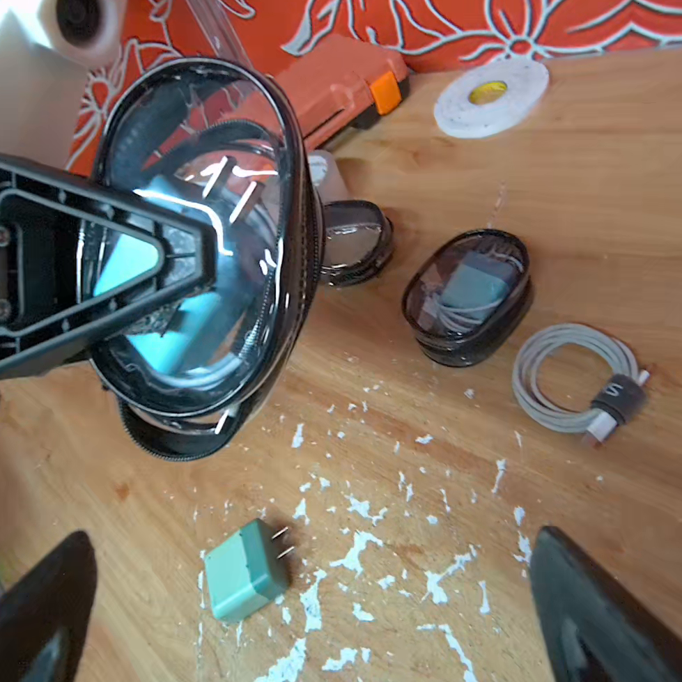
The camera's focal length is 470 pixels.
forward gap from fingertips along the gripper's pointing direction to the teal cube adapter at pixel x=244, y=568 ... 129 mm
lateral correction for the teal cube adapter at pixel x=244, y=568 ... left
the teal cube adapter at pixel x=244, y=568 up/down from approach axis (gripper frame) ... 195 mm down
